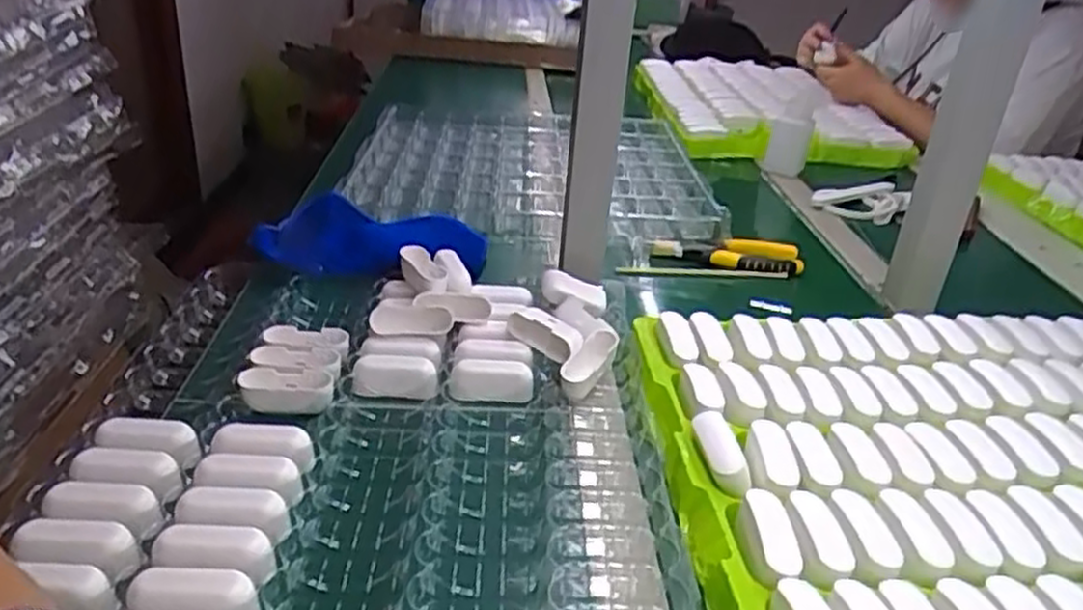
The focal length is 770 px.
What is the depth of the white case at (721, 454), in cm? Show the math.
Edge pixels: (703, 412), (741, 497)
Physical size ≈ 6.3 cm
Size in the image = sqrt((741 - 703)^2 + (497 - 412)^2) = 93 px
Distance = focal length * physical size / size in the image = 770 * 6.3 / 93 = 52.2 cm
